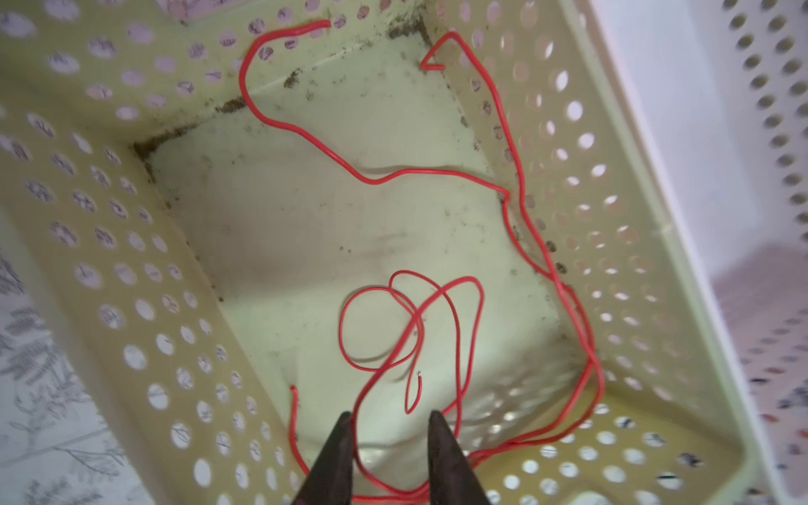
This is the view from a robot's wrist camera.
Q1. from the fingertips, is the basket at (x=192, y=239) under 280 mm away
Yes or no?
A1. yes

